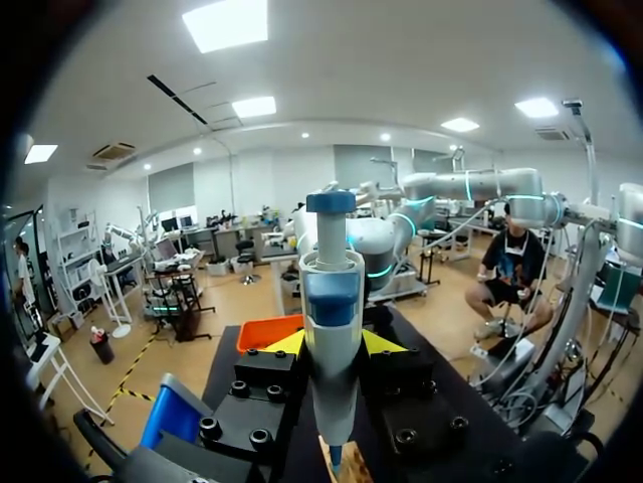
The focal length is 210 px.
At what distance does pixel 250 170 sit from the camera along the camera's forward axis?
15.386ft

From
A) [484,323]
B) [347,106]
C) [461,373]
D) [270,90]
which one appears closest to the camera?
[461,373]

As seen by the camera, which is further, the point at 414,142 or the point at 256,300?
the point at 414,142

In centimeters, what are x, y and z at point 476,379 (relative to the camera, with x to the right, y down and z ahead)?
(87.5, 77.2, 88.9)

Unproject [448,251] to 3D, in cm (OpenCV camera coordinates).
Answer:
(245.7, -1.4, 401.1)

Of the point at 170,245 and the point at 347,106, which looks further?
the point at 347,106

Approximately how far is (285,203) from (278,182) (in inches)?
22.30

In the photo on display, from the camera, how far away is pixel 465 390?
1.237 ft

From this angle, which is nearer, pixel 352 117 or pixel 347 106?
pixel 347 106

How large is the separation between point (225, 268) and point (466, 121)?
16.886 feet

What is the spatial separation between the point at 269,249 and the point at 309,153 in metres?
3.93

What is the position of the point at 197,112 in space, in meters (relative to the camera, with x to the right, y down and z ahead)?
(-1.868, -1.944, 2.056)

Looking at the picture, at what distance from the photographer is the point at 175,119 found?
198.6 cm

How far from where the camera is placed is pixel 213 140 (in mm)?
3212

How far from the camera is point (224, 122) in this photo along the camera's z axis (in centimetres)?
272.4

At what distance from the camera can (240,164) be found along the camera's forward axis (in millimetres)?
4580

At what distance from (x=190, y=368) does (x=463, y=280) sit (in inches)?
136.62

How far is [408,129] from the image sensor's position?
3.72 m

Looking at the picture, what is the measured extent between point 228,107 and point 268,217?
2.22 meters

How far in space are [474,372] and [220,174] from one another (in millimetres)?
5929

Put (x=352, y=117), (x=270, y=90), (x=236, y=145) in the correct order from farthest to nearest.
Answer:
(x=236, y=145), (x=352, y=117), (x=270, y=90)

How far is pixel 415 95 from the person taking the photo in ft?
7.51

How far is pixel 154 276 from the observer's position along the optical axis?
138.0cm
